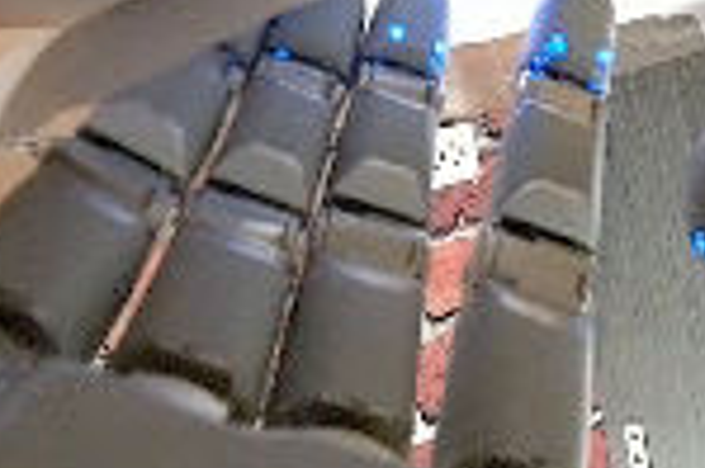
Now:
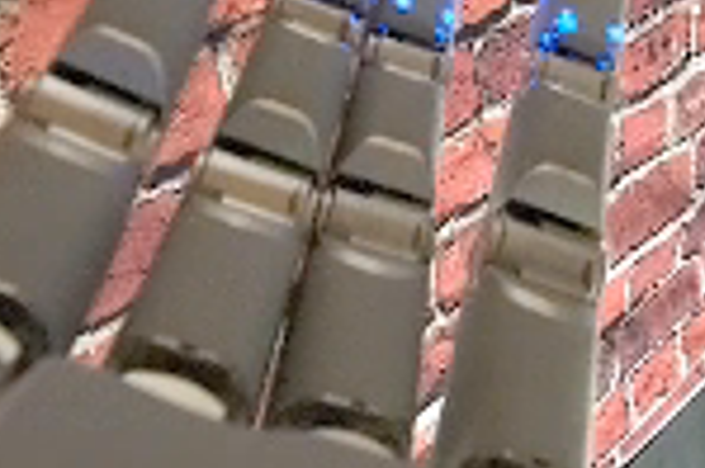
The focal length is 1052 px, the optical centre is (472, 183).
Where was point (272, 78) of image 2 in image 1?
moved
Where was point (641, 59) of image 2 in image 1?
out of view
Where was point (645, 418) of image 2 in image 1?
out of view
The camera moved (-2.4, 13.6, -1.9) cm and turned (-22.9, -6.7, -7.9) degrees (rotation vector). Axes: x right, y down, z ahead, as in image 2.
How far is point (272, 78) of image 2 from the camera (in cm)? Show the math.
Same point in image 1: it moved, so can't triangulate
Depth by eye ≈ 12.9 cm
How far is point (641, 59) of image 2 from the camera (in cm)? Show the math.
Same point in image 1: out of view, so can't triangulate
Depth by eye ≈ 106.2 cm
